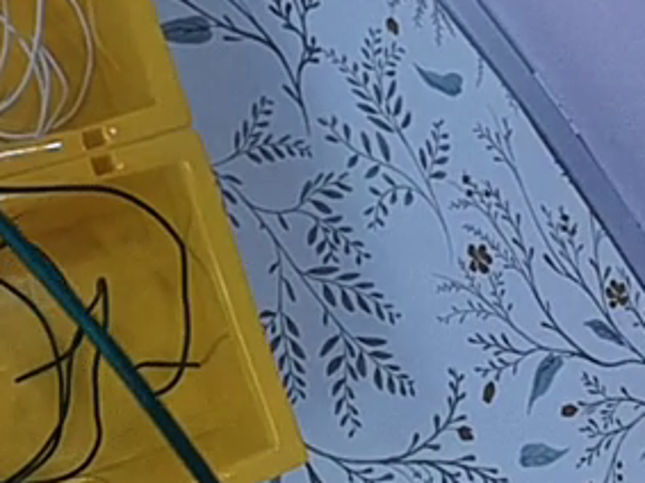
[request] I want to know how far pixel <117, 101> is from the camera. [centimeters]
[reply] 29.2 centimeters
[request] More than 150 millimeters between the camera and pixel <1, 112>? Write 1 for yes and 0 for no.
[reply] 1
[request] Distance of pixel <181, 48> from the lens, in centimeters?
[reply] 34.1 centimeters
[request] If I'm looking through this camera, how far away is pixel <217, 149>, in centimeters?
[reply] 34.0 centimeters
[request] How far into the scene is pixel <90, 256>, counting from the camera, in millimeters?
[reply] 309 millimeters
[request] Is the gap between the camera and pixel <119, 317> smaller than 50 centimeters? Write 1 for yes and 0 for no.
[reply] 1
